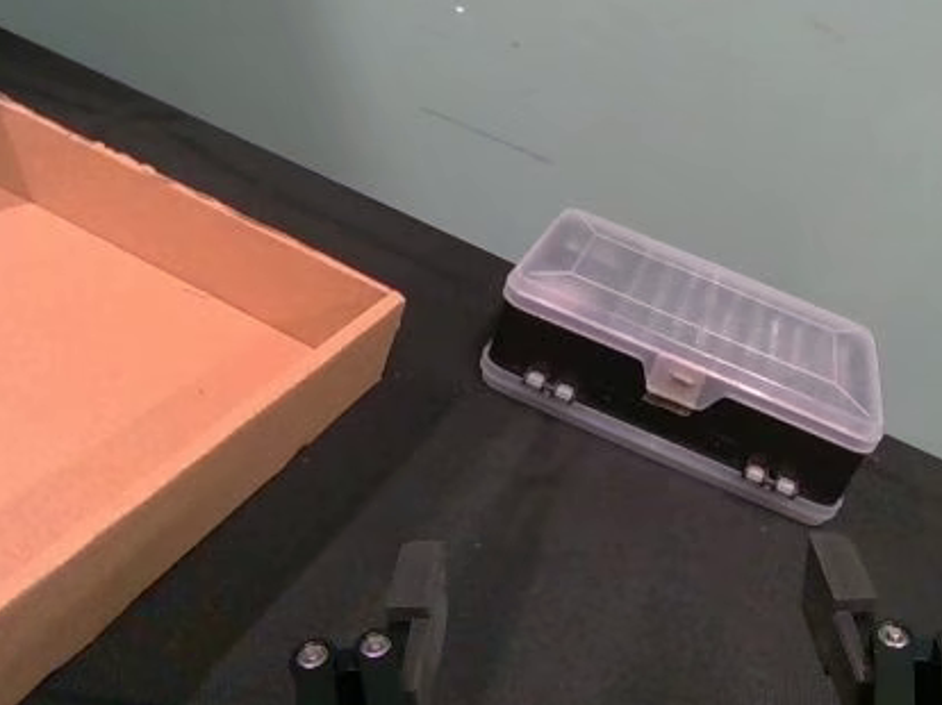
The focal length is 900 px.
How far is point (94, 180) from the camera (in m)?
0.361
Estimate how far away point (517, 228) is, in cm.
76.4
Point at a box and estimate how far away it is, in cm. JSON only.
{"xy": [745, 387], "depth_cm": 34.4}
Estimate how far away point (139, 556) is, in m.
0.231
